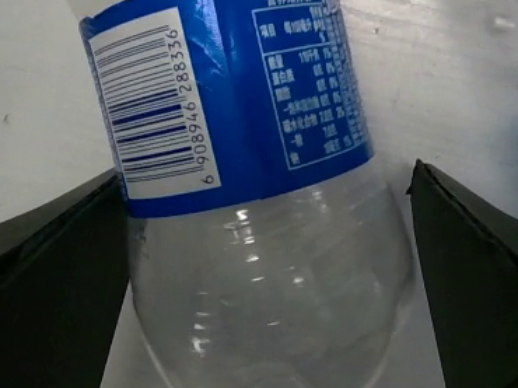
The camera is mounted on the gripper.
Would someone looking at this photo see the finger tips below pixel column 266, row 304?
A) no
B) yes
A
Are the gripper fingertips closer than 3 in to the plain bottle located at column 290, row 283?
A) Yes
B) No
A
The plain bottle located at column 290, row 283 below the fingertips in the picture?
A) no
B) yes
B
